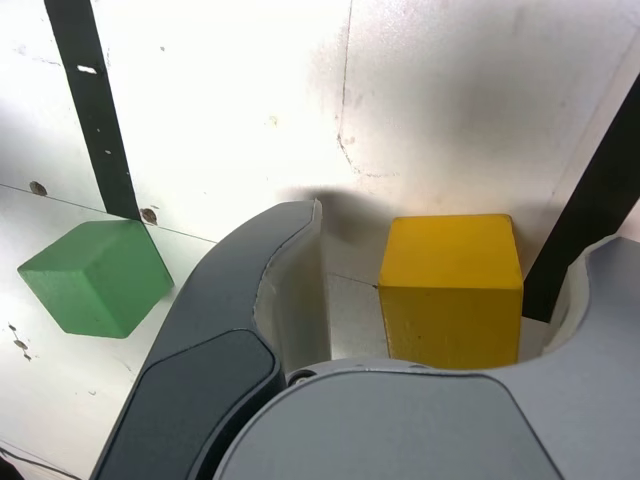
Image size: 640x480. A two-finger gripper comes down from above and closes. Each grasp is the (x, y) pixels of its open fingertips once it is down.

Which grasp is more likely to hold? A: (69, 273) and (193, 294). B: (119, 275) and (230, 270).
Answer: A

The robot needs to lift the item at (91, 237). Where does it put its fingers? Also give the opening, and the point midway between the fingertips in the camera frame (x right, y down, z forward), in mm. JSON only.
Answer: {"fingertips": [[48, 195], [163, 324]], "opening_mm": 86, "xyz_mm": [-105, 13, 197]}

